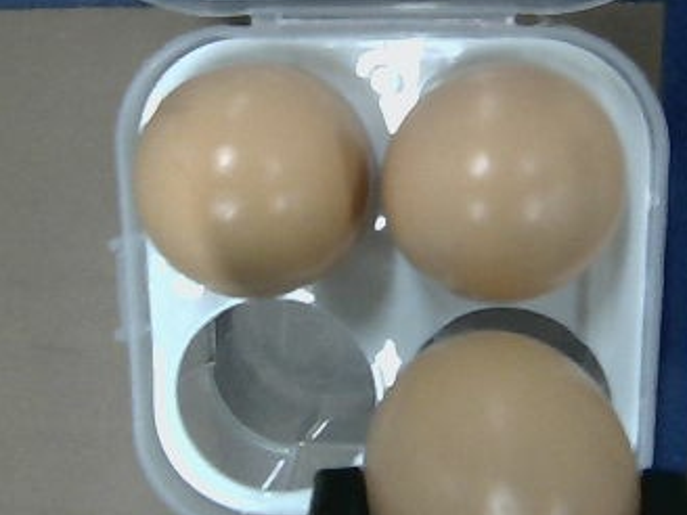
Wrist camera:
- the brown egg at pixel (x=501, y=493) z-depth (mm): 132
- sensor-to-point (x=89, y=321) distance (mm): 234
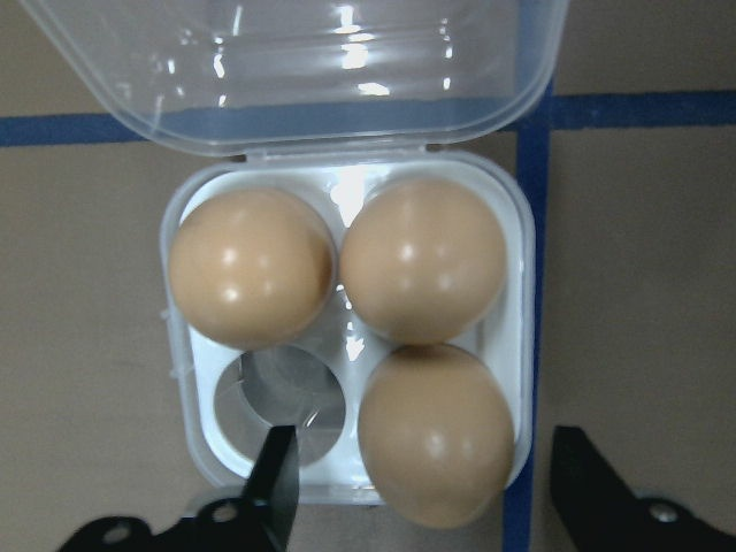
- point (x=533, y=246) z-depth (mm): 170
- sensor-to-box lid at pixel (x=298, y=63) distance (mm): 170
